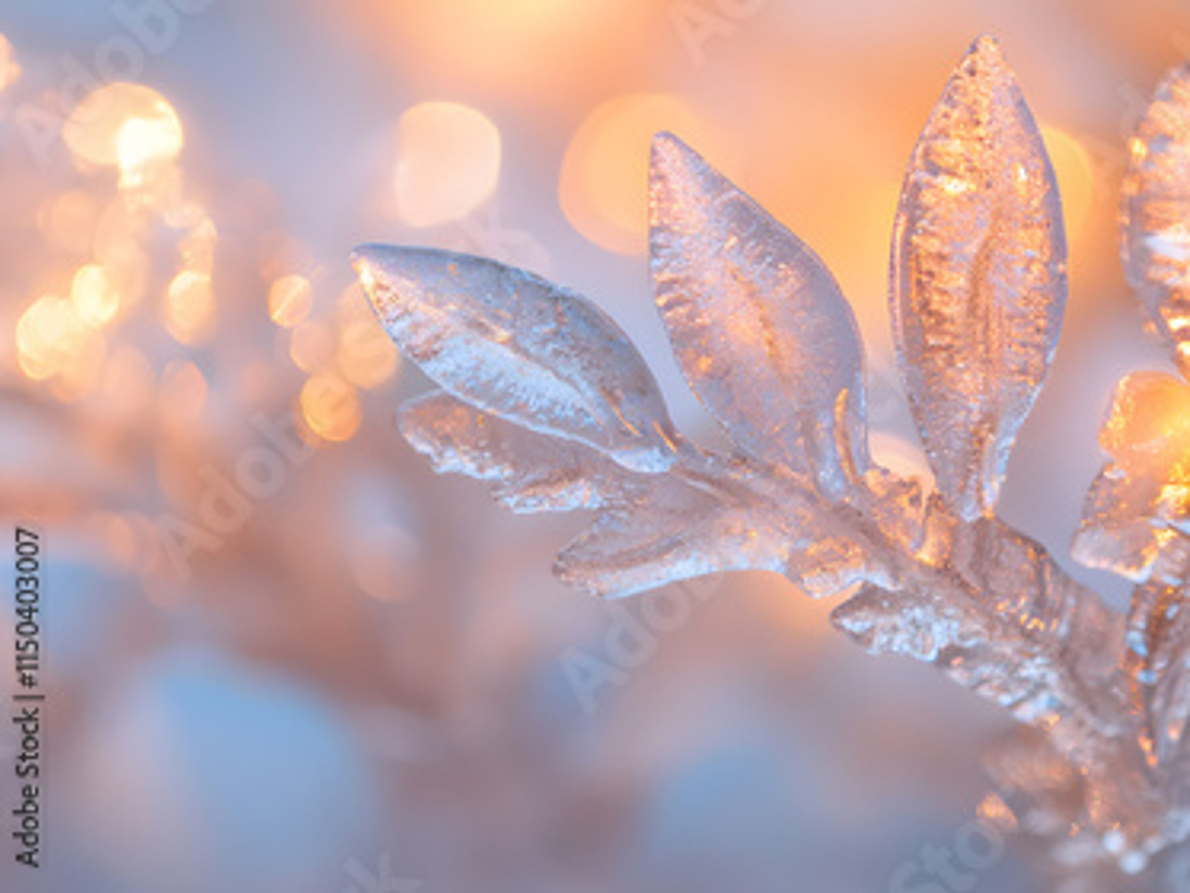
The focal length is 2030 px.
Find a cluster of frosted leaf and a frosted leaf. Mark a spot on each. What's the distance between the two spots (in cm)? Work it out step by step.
Cluster of frosted leaf: pixel (802, 422), depth: about 13.4 cm
Frosted leaf: pixel (974, 275), depth: about 13.2 cm
Gap across the image: about 1.5 cm
Depth gap = 13.4 - 13.2 = 0.2 cm
Straight-line distance = sqrt(gap across the image^2 + depth gap^2) = sqrt(1.5^2 + 0.2^2) = 1.5 cm
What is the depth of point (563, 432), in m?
0.13
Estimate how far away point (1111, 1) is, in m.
0.20
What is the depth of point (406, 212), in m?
0.19
